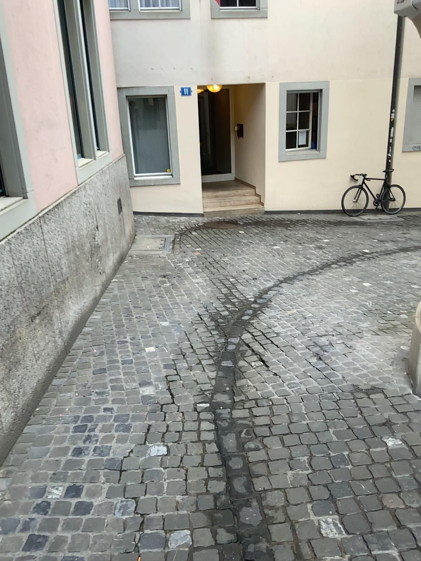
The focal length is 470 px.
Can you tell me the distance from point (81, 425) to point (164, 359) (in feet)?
3.36

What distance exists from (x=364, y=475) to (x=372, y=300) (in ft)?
9.38

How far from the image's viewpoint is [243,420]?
2834 millimetres

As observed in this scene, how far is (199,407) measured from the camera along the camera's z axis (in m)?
3.01

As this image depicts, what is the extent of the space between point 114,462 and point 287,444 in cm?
94

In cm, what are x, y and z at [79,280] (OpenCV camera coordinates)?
(-119, 6, 424)

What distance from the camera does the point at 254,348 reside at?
385 cm

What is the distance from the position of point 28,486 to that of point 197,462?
841 millimetres

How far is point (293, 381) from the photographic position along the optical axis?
3260 mm

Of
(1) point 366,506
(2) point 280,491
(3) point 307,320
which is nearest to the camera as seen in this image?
(1) point 366,506

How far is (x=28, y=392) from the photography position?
274cm

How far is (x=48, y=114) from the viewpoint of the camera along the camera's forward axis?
12.3 ft

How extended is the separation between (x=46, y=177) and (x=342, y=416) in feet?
8.95

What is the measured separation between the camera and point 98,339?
159 inches

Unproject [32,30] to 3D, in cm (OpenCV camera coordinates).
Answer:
(-133, -183, 351)

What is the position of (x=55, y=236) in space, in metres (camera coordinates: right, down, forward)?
(-1.19, -0.29, 3.59)

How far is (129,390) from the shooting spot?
322 centimetres

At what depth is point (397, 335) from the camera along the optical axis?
13.1 ft

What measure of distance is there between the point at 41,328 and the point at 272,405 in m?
1.60

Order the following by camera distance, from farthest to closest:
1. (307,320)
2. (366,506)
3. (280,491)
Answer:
(307,320) → (280,491) → (366,506)

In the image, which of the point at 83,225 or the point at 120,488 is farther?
the point at 83,225

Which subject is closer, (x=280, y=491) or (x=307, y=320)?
(x=280, y=491)

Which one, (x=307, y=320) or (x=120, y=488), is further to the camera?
(x=307, y=320)
